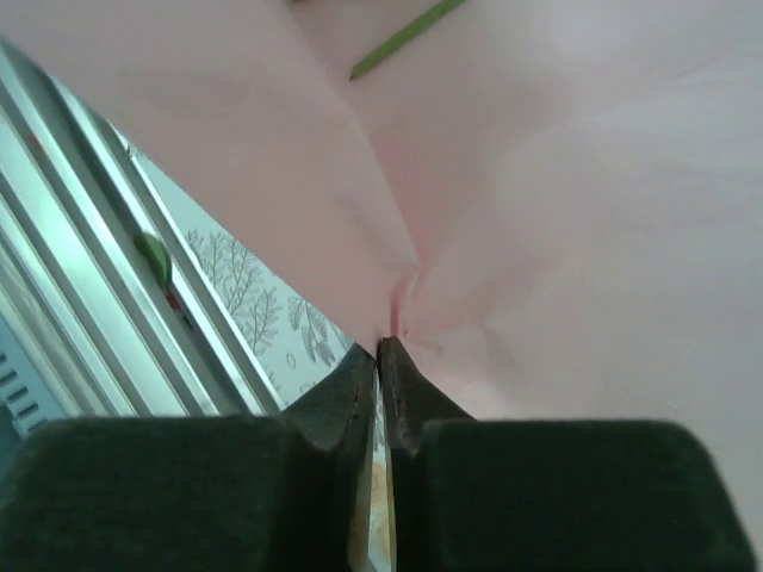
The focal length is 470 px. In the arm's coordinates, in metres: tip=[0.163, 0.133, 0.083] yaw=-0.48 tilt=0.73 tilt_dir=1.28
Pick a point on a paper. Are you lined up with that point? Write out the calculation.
Paper: at (537, 203)
Spot straight below the gripper: (406, 302)
Error right in the picture ≈ 0.057 m
Error up in the picture ≈ 0.045 m
Picture right, in the arm's axes = (cos(yaw), sin(yaw)) = (cos(-0.48), sin(-0.48)) = (0.887, -0.462)
Picture up, in the arm's axes = (-sin(yaw), cos(yaw)) = (0.462, 0.887)
Move = error right · picture right + error up · picture up = 0.057 · (0.887, -0.462) + 0.045 · (0.462, 0.887) = (0.071, 0.014) m
New position = tip + move = (0.163, 0.133) + (0.071, 0.014) = (0.234, 0.147) m
Length of the move = √(0.071² + 0.014²) = 0.072 m
Lined up (within 0.02 m)? 0.072 ≥ 0.02, so no
